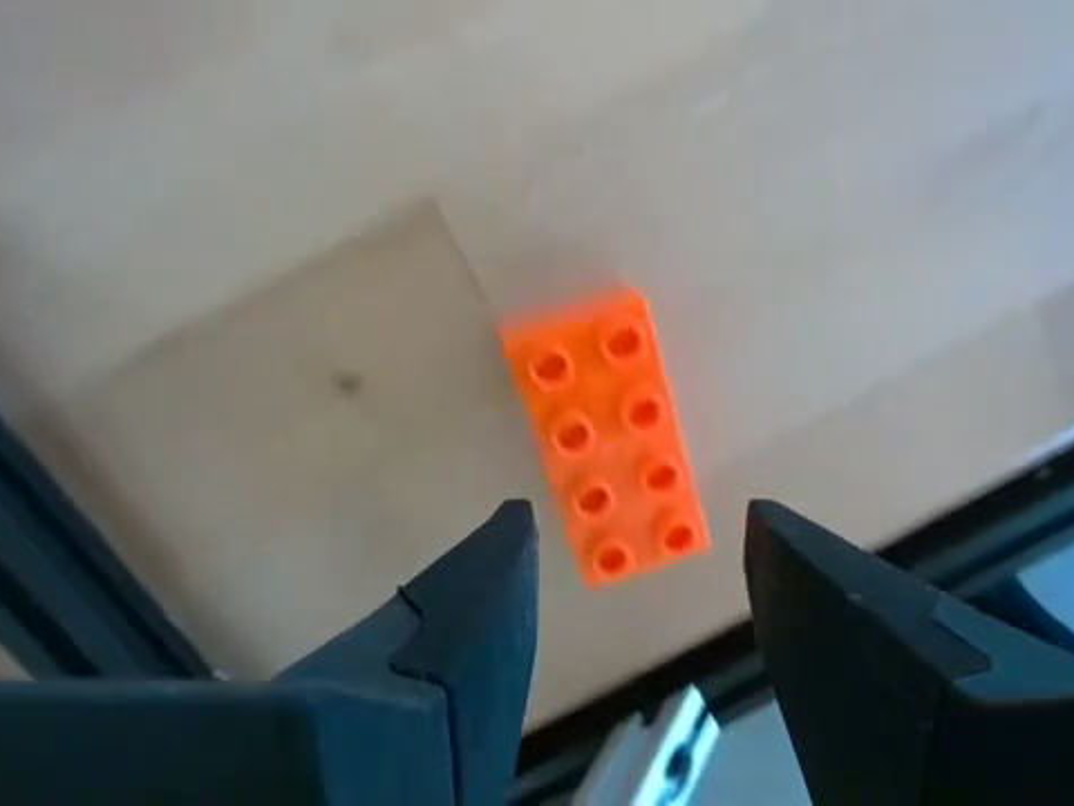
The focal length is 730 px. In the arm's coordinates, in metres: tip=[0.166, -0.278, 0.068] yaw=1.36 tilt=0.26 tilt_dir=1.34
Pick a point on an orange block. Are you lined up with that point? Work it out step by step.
Orange block: pixel (607, 433)
Spot straight below the gripper: (539, 405)
Gap right in the picture ≈ 0.016 m
Gap up in the picture ≈ -0.008 m
Picture right, in the arm's axes = (cos(yaw), sin(yaw)) = (cos(1.36), sin(1.36)) = (0.209, 0.978)
Picture up, in the arm's axes = (-sin(yaw), cos(yaw)) = (-0.978, 0.209)
Move = gap right × picture right + gap up × picture up = 0.016 × (0.209, 0.978) + (-0.008) × (-0.978, 0.209) = (0.011, 0.014) m
Target = tip + move = (0.166, -0.278) + (0.011, 0.014) = (0.177, -0.264) m
Distance to move = √(0.011² + 0.014²) = 0.018 m
Lined up (within 0.02 m)? 0.018 < 0.02, so yes
